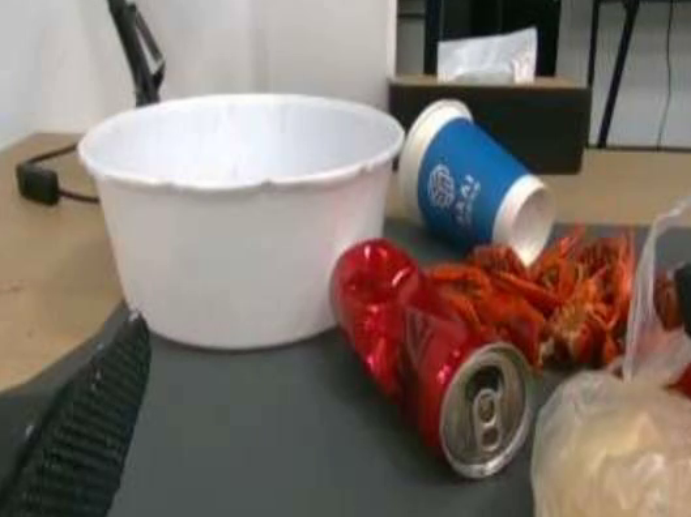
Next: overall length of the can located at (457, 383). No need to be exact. around 13 cm
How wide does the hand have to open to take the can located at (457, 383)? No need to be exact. around 5 cm
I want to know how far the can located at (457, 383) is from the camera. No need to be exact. around 29 cm
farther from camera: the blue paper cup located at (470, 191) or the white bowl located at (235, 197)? the blue paper cup
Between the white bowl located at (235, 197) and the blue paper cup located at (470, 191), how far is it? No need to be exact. around 22 cm
